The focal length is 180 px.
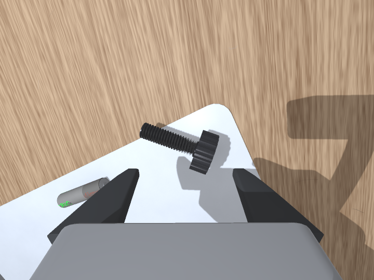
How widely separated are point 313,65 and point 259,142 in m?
0.078

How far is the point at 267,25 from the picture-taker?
15.3cm

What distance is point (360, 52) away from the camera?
5.83 inches

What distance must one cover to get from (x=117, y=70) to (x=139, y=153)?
0.088 meters

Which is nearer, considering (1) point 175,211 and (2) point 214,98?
(2) point 214,98

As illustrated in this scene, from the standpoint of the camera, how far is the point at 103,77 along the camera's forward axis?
18.9 centimetres

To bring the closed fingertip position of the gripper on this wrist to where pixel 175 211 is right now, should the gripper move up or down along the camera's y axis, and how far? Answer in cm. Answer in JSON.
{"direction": "down", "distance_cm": 6.0}

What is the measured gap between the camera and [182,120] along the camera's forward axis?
185 millimetres

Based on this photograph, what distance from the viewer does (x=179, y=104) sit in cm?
18.3

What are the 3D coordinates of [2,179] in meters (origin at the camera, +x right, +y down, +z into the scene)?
(-0.252, 0.054, 0.251)

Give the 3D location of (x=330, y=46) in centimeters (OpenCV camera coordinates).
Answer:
(11.7, -7.7, 15.0)

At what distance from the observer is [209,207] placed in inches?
8.19

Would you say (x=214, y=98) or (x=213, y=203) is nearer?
(x=214, y=98)

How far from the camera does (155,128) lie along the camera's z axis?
17.0 centimetres

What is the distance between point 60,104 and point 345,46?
27.8cm

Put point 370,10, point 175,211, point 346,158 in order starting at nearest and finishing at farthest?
point 370,10 < point 346,158 < point 175,211

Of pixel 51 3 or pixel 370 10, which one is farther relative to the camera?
pixel 51 3

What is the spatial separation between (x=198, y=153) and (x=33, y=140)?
210 millimetres

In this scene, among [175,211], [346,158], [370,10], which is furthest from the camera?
[175,211]

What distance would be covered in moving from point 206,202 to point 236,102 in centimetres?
11.3

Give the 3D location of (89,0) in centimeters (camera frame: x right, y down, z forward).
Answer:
(-9.0, -12.9, 17.0)

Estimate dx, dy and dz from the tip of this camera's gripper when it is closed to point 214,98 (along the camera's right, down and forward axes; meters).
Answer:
(0.027, -0.063, 0.041)

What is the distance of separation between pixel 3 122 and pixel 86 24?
163mm

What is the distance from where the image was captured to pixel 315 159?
177 mm

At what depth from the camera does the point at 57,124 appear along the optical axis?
213 millimetres

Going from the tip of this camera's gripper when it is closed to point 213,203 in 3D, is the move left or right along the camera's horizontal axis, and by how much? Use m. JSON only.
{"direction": "right", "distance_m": 0.031}

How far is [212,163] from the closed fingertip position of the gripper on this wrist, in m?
0.064
